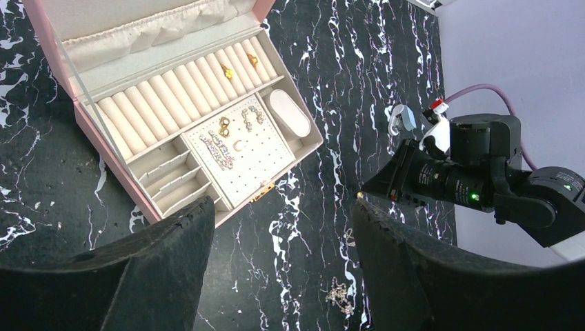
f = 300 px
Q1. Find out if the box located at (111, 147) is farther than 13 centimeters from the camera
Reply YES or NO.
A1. YES

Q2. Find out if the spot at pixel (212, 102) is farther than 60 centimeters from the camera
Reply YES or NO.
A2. NO

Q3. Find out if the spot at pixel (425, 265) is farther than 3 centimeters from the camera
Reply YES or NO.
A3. YES

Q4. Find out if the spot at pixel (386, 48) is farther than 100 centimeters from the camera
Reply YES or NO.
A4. NO

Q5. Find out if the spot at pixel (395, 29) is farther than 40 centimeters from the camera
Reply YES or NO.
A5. YES

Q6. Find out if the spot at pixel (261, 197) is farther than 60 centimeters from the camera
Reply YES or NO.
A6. NO

